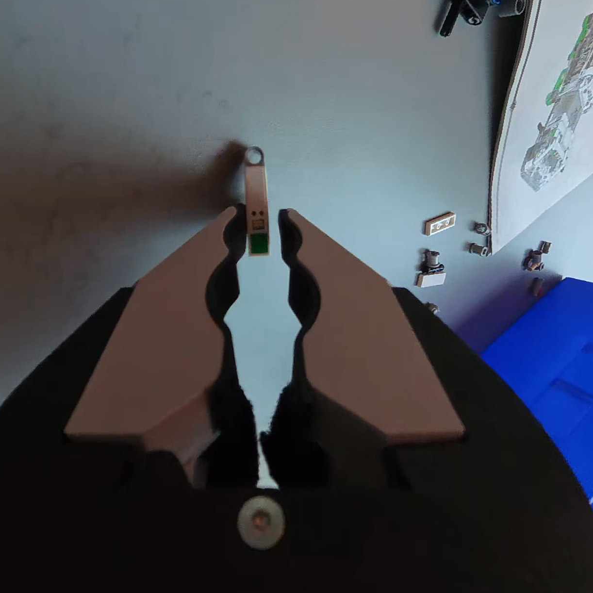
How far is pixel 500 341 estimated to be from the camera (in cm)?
34.8

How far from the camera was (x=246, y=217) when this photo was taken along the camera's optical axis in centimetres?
13.1

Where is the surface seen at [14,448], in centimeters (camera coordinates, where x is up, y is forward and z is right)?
(-2.3, 6.2, -4.5)

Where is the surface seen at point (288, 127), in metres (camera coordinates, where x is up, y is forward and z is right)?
(0.068, 0.147, -0.003)

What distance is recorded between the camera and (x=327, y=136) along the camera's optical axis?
6.34 inches

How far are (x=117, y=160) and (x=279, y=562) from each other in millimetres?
113

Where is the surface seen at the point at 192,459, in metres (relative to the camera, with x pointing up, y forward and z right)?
(-0.032, 0.082, -0.021)

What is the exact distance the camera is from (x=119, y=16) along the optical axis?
9.9cm

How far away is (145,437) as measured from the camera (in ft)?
0.213

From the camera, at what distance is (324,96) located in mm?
151

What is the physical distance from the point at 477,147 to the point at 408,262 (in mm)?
79

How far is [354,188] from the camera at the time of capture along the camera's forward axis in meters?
0.183

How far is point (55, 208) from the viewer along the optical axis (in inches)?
4.35

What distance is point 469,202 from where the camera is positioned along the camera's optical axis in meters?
0.247
